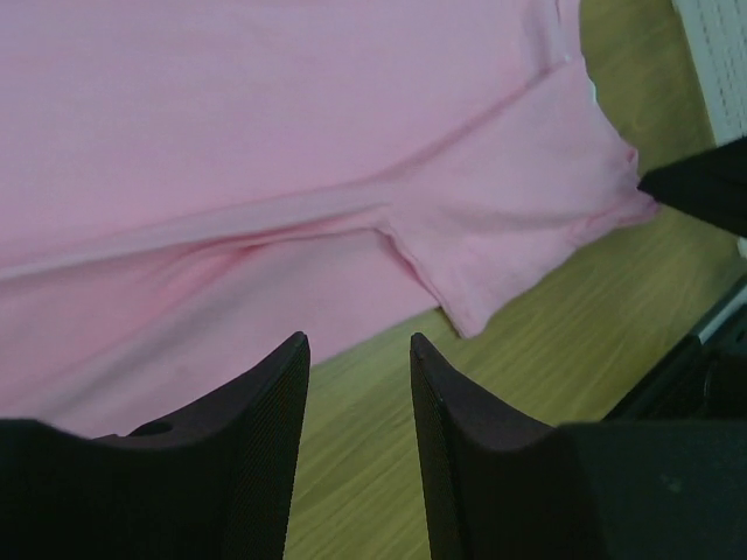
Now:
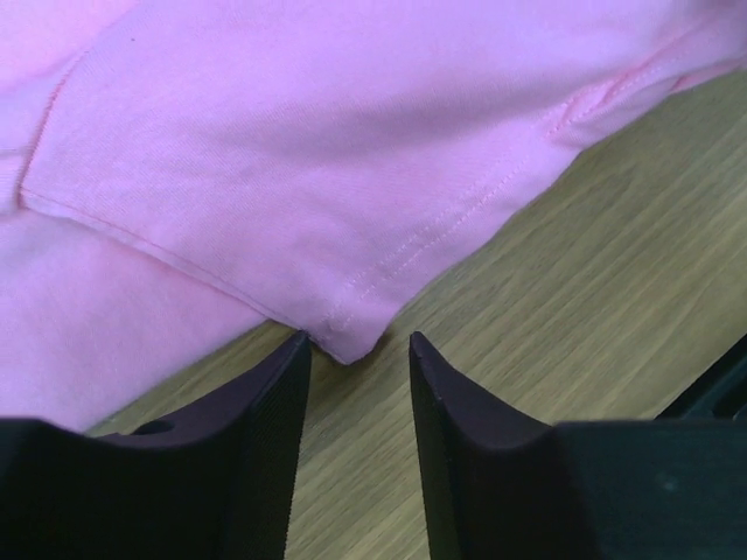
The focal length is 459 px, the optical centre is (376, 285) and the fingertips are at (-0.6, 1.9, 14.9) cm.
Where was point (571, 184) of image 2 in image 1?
[568, 265]
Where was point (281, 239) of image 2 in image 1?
[454, 263]
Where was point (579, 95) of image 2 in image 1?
[575, 223]
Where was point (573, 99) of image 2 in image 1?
[573, 224]
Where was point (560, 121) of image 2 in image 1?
[568, 233]
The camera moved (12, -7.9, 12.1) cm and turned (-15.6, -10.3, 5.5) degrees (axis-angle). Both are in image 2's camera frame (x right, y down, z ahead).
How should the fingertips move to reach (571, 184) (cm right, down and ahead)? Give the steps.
In image 1: (568, 265)
Lens distortion: small
Without the rotation = (568, 265) rotated by (15.6, 10.3, -5.5) degrees = (680, 99)
Shift in x = 680 - 571 = 109 px
Pixels from centre = 680 - 376 = 304 px
Depth = (focal length * move right - pixels from centre * move ahead) / shift = (459 * 12 - 304 * 12.1) / 109 = (5508 - 3678.4) / 109 = 1829.6 / 109 = 16.8 cm
Right of the camera = (x - centre x) * depth / focal length = (571 - 376) * 16.8 / 459 = 7.1 cm
Down from the camera = (y - centre y) * depth / focal length = (184 - 285) * 16.8 / 459 = -3.7 cm
From the fingertips = (right, down, depth) - fingertips = (7.1, -3.7, 16.8) - (-0.6, 1.9, 14.9) = (7.7, -5.6, 1.9) cm
Between the fingers? no
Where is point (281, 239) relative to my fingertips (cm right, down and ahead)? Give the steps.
In image 1: (454, 263)
Lens distortion: small
Without the rotation = (454, 263) rotated by (15.6, 10.3, -5.5) degrees = (541, 115)
Shift in x = 541 - 281 = 260 px
Pixels from centre = 541 - 376 = 165 px
Depth = (focal length * move right - pixels from centre * move ahead) / shift = (459 * 12 - 165 * 12.1) / 260 = (5508 - 1996.5) / 260 = 3511.5 / 260 = 13.5 cm
Right of the camera = (x - centre x) * depth / focal length = (281 - 376) * 13.5 / 459 = -2.8 cm
Down from the camera = (y - centre y) * depth / focal length = (239 - 285) * 13.5 / 459 = -1.4 cm
From the fingertips = (right, down, depth) - fingertips = (-2.8, -1.4, 13.5) - (-0.6, 1.9, 14.9) = (-2.2, -3.3, -1.4) cm
Between the fingers? no
